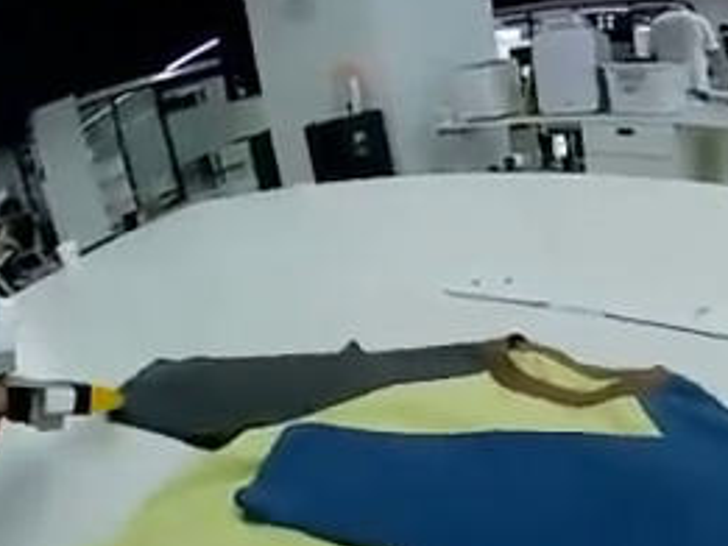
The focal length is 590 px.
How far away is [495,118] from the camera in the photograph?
8.709 ft

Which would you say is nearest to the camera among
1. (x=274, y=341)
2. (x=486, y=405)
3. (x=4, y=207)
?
(x=486, y=405)

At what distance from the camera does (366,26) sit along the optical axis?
9.107 feet

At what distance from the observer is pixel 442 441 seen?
0.346 meters

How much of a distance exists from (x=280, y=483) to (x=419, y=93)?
9.211 feet

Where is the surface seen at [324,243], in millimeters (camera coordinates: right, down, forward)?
(-62, -48, 938)

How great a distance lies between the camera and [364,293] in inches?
25.94

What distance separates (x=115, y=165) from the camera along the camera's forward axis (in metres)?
6.150

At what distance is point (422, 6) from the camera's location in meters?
2.905

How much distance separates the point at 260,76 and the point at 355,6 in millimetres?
785

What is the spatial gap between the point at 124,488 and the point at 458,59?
10.151 feet

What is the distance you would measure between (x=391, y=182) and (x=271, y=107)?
219.9 cm

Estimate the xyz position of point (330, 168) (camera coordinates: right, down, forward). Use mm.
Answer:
(-177, -533, 2957)

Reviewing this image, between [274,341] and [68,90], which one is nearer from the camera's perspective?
[274,341]

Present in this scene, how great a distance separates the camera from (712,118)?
205.7 cm

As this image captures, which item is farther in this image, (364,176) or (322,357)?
(364,176)

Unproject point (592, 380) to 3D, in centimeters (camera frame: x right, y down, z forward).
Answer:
(15.7, 7.1, 38.0)

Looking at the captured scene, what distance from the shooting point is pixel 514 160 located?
10.296 ft

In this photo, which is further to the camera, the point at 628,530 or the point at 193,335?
the point at 193,335

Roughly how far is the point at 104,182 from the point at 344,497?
6.550m

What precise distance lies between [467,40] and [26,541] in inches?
128.62

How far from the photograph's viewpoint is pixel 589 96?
232.1cm

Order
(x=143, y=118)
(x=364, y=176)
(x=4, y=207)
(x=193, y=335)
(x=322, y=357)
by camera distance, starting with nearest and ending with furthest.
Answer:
(x=322, y=357) < (x=193, y=335) < (x=364, y=176) < (x=4, y=207) < (x=143, y=118)
